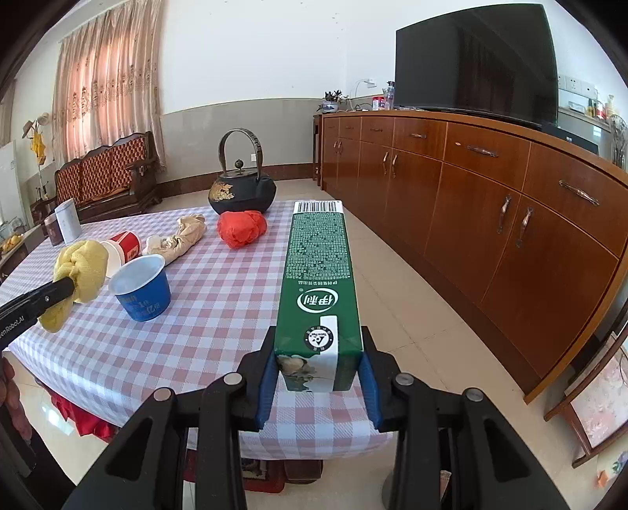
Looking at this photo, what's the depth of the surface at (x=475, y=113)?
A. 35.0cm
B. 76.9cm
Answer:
B.
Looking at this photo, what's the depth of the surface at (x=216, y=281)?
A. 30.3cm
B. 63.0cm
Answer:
A.
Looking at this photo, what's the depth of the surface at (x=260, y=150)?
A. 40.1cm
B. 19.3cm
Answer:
A.
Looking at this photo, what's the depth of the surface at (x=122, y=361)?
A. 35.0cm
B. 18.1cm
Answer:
B.
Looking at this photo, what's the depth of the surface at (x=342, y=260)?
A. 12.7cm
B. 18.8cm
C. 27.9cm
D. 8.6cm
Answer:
A.
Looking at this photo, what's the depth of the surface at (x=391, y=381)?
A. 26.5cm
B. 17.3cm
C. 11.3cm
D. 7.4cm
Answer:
D.
